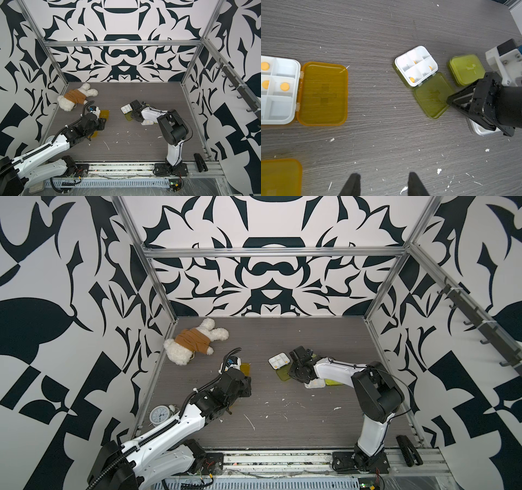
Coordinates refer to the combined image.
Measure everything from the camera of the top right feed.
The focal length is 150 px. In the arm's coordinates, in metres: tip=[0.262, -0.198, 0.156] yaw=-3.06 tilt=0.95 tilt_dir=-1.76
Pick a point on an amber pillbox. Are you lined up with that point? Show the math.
Amber pillbox: pixel (267, 88)
Spot straight below the gripper: (345, 176)
Gap right in the picture: about -0.122 m
Gap up in the picture: about 0.105 m
Picture right, in the arm's axes = (cos(yaw), sin(yaw)) = (cos(-3.06), sin(-3.06)) = (-0.997, -0.082)
Picture up, in the arm's axes = (-sin(yaw), cos(yaw)) = (0.082, -0.997)
Move = gap right * picture right + gap up * picture up = -0.122 * (-0.997, -0.082) + 0.105 * (0.082, -0.997) = (0.130, -0.095) m
New position = tip + move = (0.262, -0.198) + (0.130, -0.095) = (0.392, -0.293) m
Distance to move = sqrt(0.130^2 + (-0.095)^2) = 0.161 m
Lined up (within 0.02 m)? 0.161 >= 0.02, so no
